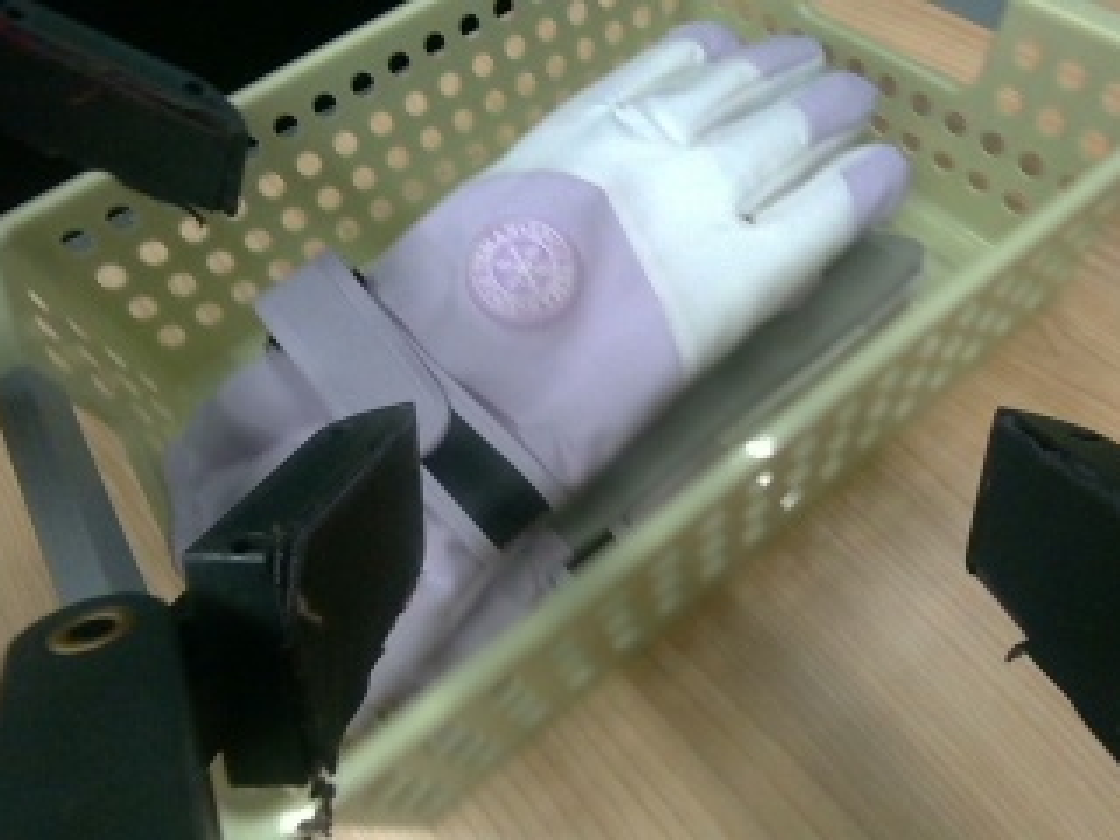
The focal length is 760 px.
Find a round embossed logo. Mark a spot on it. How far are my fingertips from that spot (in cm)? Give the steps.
Where the fingertips would meet: at (682, 463), depth ~ 11.2 cm
Round embossed logo: at (523, 264), depth ~ 20.2 cm
Forward = object depth - fingertip depth = 20.2 - 11.2 = 9.0 cm
Right of the fingertips ~ -3.5 cm
Down from the fingertips ~ -4.8 cm
Total distance = sqrt(forward**2 + right**2 + down**2) = sqrt(9.0**2 + (-3.5)**2 + (-4.8)**2) = 10.8 cm
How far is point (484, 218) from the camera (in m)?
0.21
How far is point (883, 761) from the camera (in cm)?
19.5
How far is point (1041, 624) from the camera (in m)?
0.09
